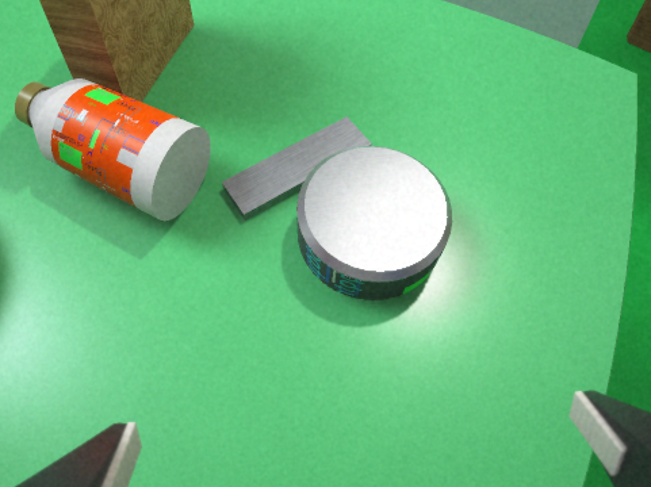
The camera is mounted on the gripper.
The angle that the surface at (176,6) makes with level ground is 90 degrees.
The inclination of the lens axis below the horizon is 63 degrees.
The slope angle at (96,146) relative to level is 38 degrees.
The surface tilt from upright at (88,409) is 90 degrees.
